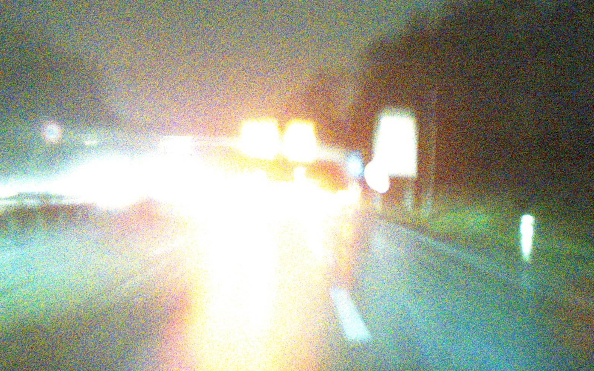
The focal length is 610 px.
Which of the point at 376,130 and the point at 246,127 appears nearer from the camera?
the point at 376,130

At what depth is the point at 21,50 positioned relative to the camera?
23.6 metres

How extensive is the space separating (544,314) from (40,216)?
838 inches

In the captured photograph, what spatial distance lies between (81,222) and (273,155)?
54.8 metres

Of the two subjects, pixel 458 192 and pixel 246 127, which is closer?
pixel 458 192

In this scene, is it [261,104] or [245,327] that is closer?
[245,327]

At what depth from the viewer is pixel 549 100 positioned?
2123 cm

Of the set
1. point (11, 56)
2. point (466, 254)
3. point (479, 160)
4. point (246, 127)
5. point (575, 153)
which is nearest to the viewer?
point (466, 254)

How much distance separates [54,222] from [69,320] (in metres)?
18.8

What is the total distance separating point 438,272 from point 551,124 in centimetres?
1142

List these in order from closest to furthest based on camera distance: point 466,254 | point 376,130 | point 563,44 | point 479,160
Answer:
point 466,254 < point 563,44 < point 479,160 < point 376,130

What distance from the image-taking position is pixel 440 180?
1544 inches

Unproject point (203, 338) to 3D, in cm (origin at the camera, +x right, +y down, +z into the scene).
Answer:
(-96, 149, 628)

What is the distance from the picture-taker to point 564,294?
874 cm

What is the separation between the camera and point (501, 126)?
76.8 ft

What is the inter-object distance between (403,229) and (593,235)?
69.2 feet

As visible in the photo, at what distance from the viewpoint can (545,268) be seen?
1162 cm

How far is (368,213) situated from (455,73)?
12.8 metres

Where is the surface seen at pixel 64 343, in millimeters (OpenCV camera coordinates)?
(-2286, 1489, 6130)

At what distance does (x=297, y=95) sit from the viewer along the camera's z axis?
79.6 metres

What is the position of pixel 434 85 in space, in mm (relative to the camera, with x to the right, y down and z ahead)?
(6004, -4149, 26422)

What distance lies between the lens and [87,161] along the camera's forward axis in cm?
2462

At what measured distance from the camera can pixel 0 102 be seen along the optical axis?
2367cm
